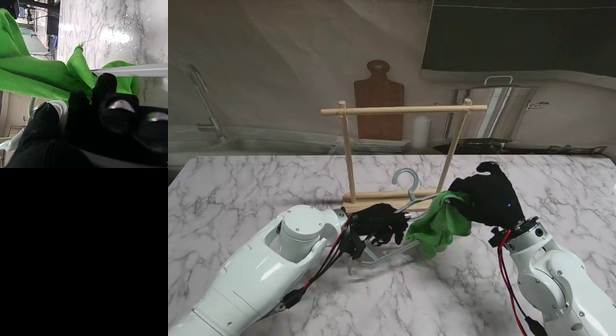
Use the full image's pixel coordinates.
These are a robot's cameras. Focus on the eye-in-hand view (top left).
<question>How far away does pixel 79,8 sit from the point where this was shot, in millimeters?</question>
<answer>From the lens, pixel 79,8 is about 492mm away.</answer>
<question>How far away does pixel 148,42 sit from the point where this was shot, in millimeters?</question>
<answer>From the lens, pixel 148,42 is about 209mm away.</answer>
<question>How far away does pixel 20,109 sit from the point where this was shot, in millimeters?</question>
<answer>From the lens, pixel 20,109 is about 693mm away.</answer>
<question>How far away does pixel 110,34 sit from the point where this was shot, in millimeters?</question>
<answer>From the lens, pixel 110,34 is about 307mm away.</answer>
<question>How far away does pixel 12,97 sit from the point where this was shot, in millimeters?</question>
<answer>From the lens, pixel 12,97 is about 725mm away.</answer>
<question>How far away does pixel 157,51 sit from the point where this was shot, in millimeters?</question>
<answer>From the lens, pixel 157,51 is about 195mm away.</answer>
